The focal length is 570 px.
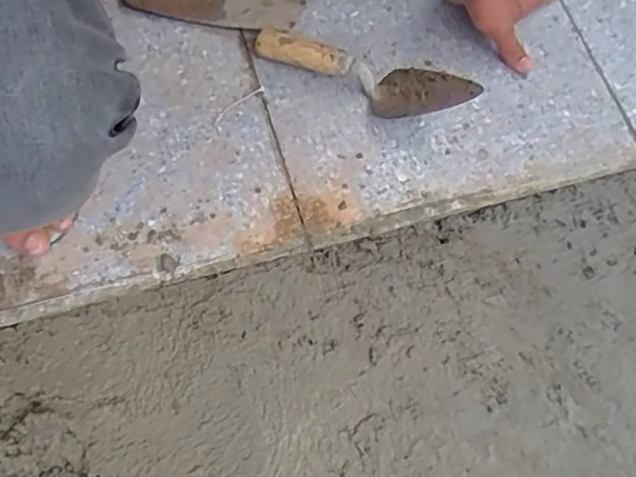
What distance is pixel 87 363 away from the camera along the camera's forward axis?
0.53 meters

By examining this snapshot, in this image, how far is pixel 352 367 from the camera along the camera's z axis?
1.842 ft

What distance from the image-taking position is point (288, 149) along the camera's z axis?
626 millimetres

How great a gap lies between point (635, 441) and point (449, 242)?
25.7 centimetres

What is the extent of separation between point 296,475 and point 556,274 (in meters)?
0.34

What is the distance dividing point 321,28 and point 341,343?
1.228ft

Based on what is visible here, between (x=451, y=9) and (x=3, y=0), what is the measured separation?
602 millimetres

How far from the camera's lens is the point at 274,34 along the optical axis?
63.9 cm

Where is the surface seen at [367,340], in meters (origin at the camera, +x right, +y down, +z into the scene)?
(0.048, 0.102, 0.571)

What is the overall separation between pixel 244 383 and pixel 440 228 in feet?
0.86

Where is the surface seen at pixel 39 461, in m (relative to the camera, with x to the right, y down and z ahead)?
(-0.257, 0.206, 0.497)

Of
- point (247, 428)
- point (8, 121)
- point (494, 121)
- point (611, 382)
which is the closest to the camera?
point (8, 121)

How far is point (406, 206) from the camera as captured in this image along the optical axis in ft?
2.03

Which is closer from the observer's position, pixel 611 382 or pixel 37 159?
pixel 37 159

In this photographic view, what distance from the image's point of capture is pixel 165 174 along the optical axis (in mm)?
595

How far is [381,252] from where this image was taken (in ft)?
1.97

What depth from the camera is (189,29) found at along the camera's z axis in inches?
26.00

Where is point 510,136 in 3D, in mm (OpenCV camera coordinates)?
(215, -114, 663)

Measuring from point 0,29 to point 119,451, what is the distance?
0.41 metres

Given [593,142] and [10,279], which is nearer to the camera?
[10,279]

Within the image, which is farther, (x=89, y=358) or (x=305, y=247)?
(x=305, y=247)

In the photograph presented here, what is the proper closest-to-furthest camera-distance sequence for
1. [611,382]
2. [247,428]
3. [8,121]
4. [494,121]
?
[8,121]
[247,428]
[611,382]
[494,121]

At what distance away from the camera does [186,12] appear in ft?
2.19
